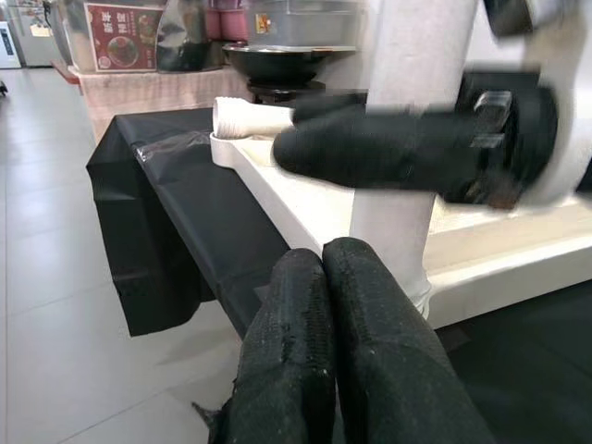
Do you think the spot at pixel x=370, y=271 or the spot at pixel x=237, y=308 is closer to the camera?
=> The spot at pixel x=370, y=271
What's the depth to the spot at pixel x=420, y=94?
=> 14.4 centimeters
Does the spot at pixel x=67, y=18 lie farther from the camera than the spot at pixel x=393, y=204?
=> Yes
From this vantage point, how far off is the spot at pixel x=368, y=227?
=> 18.9 centimeters
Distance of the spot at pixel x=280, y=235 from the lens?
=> 34.0 centimeters
